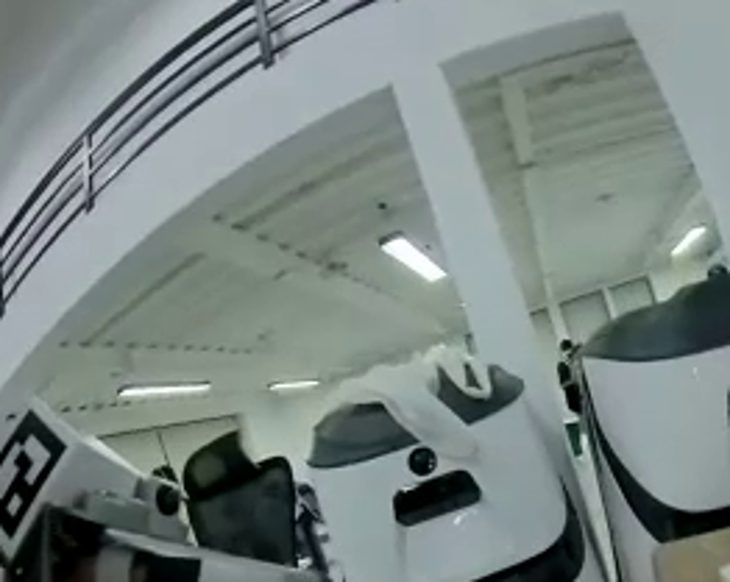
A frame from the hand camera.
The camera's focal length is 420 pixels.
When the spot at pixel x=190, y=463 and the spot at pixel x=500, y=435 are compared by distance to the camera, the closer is the spot at pixel x=500, y=435.
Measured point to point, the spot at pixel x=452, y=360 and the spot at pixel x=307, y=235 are 2.70 metres apart.
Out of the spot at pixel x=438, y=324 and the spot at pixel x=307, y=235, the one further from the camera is the spot at pixel x=438, y=324.
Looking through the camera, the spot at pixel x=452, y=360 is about 0.86 metres away.
